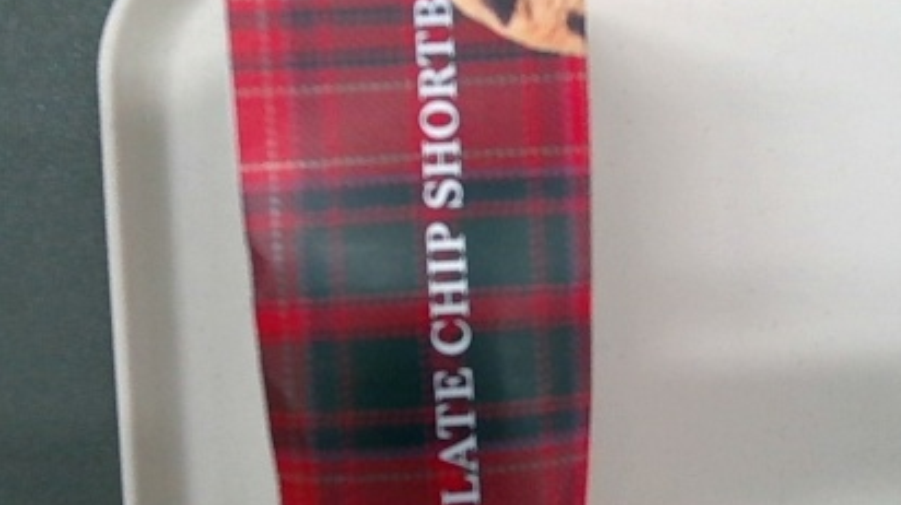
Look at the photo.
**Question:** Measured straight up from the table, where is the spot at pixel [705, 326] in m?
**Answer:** 0.000 m

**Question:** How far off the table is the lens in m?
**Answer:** 0.197 m

